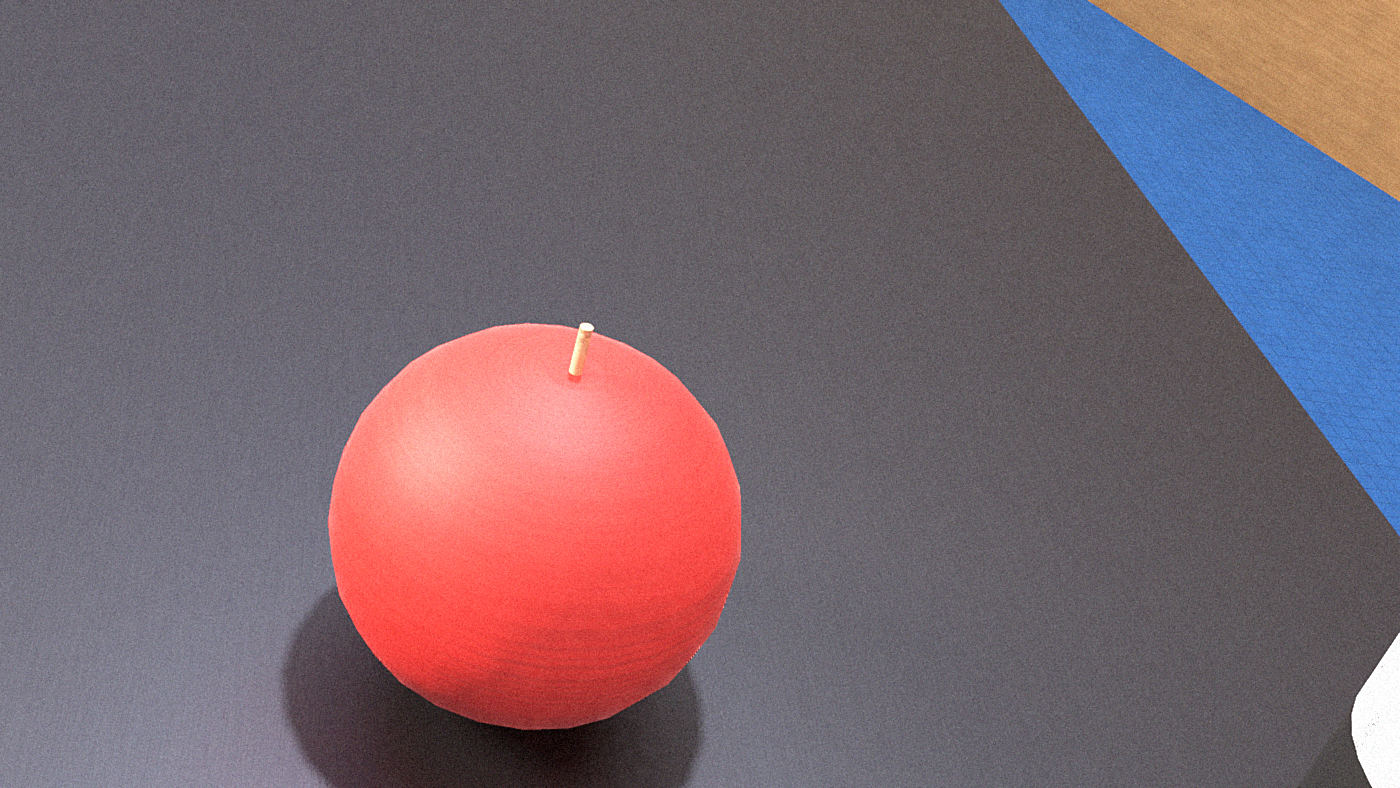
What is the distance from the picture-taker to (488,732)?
320 millimetres

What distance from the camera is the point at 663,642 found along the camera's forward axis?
293mm

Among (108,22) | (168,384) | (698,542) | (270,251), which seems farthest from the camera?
(108,22)

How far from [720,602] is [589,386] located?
50mm

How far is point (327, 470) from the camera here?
374 mm

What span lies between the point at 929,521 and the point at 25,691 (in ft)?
0.73

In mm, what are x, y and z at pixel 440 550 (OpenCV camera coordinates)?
(-46, 28, 279)

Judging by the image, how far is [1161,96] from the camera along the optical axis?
351.2 cm

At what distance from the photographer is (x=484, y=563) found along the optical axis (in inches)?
10.94

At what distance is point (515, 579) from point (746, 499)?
13.5cm

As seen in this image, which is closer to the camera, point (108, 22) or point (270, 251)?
point (270, 251)

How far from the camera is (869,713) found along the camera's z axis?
0.35m

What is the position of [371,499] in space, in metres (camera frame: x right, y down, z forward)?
(-0.060, 0.019, 0.288)

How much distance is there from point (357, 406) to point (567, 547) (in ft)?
0.45

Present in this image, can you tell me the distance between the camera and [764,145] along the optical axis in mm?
582

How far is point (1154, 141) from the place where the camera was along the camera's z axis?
327.4cm

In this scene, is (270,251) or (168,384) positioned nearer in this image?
(168,384)

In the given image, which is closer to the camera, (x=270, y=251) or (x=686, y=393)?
(x=686, y=393)

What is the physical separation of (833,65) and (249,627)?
412 mm

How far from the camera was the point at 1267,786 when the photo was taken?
1.195 feet

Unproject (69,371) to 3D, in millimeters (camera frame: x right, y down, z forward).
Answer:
(-151, -5, 380)

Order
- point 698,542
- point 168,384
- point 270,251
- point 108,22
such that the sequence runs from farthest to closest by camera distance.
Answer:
point 108,22 > point 270,251 > point 168,384 > point 698,542

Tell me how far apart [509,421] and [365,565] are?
3.8 cm
